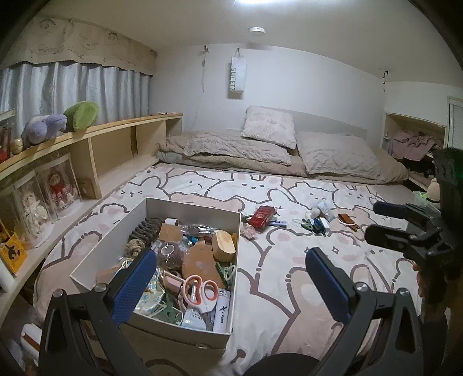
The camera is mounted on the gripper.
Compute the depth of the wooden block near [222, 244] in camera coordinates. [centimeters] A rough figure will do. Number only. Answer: 35
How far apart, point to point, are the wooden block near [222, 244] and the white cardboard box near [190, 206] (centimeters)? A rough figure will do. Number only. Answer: 15
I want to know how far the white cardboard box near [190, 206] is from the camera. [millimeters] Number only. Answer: 447
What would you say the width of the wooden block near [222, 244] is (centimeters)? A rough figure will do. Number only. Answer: 4
